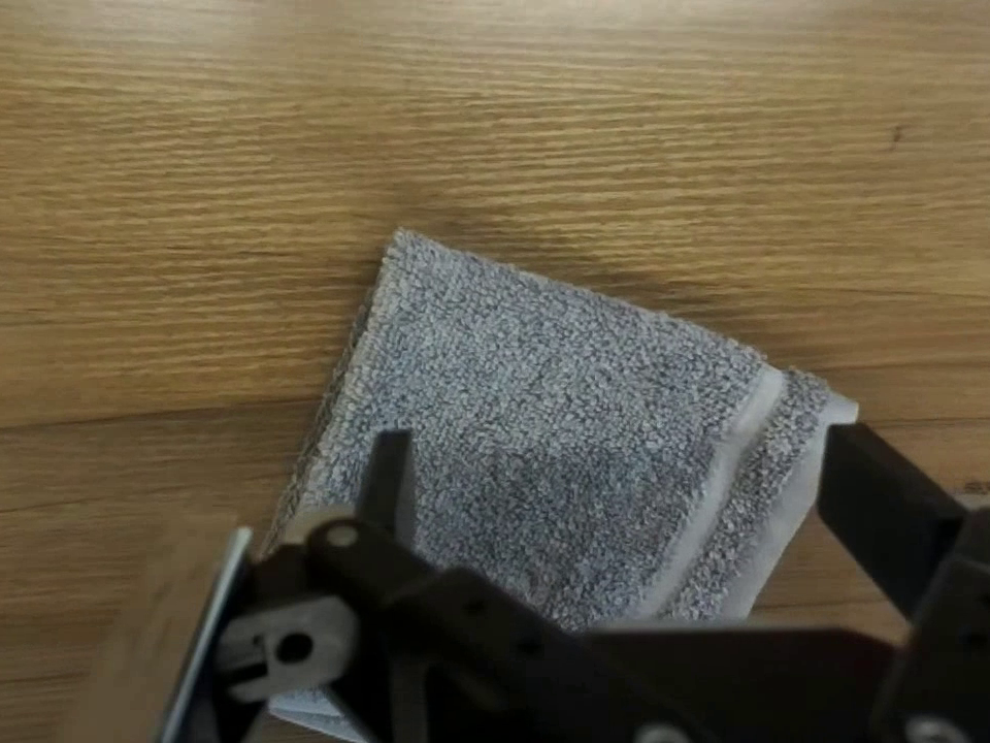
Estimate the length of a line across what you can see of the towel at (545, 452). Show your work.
Physical size ≈ 16.9 cm
Opposite edges: (331, 383), (793, 533)
Size in the image = √((793 − 331)² + (533 − 383)²) = 486 px
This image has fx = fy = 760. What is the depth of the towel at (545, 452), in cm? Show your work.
Distance = focal length × physical size / size in the image = 760 × 16.9 / 486 = 26.4 cm
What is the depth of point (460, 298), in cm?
24.8
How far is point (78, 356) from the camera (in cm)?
25.9
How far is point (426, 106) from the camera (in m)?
0.249
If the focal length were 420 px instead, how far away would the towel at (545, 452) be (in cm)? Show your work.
Distance = focal length × physical size / size in the image = 420 × 16.9 / 486 = 14.6 cm
